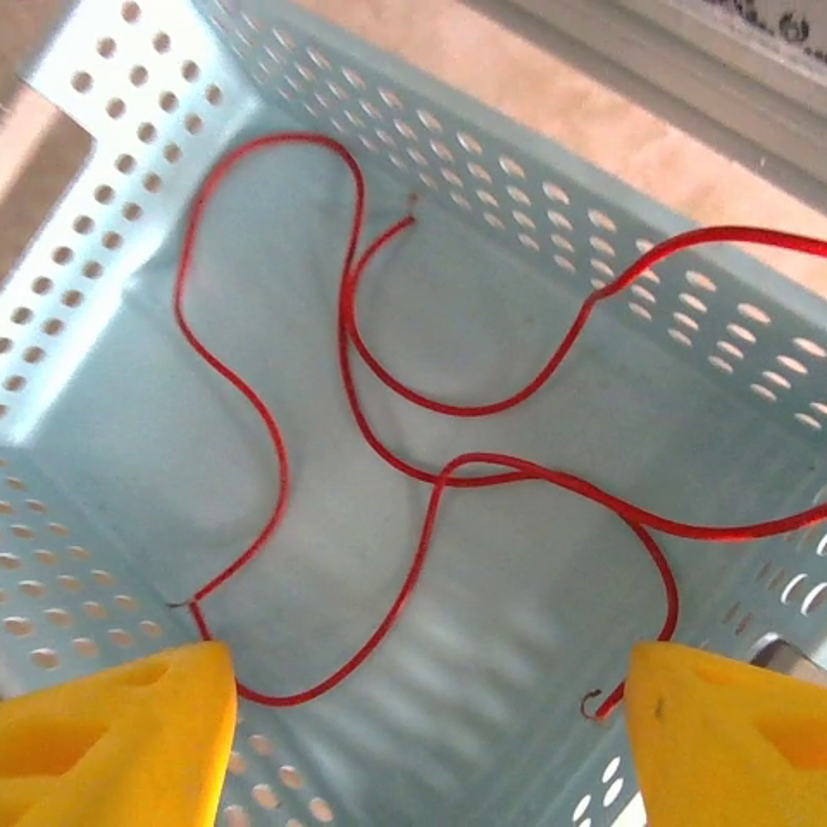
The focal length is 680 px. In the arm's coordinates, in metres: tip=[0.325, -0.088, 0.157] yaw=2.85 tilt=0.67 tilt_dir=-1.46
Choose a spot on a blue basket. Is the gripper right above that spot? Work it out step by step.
Blue basket: pixel (31, 343)
Spot straight below the gripper: (554, 590)
Gap right in the image ≈ -0.208 m
Gap up in the image ≈ 0.097 m
Image right, in the arm's axes = (cos(yaw), sin(yaw)) = (cos(2.85), sin(2.85)) = (-0.958, 0.287)
Image up, in the arm's axes = (-sin(yaw), cos(yaw)) = (-0.287, -0.958)
Move = gap right × image right + gap up × image up = -0.208 × (-0.958, 0.287) + 0.097 × (-0.287, -0.958) = (0.171, -0.153) m
Target = tip + move = (0.325, -0.088) + (0.171, -0.153) = (0.496, -0.241) m
Distance to move = √(0.171² + (-0.153)²) = 0.229 m
Lined up (within 0.02 m)? 0.229 ≥ 0.02, so no
